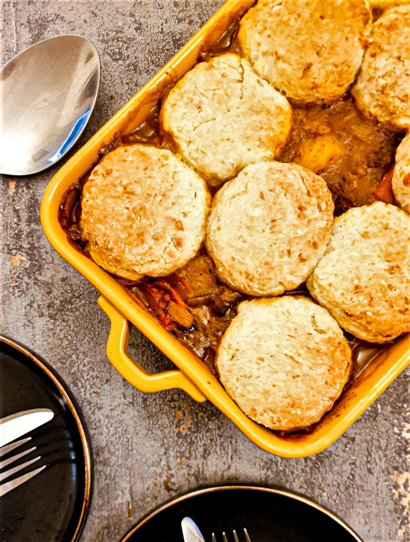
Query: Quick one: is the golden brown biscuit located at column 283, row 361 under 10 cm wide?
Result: Yes.
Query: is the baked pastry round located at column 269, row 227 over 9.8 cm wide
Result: No.
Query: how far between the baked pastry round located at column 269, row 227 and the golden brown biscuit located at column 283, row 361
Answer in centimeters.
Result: About 7.1 cm.
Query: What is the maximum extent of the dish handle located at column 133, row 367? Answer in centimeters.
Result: About 7.8 cm.
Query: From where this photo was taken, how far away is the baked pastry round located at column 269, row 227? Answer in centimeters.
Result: About 27.3 cm.
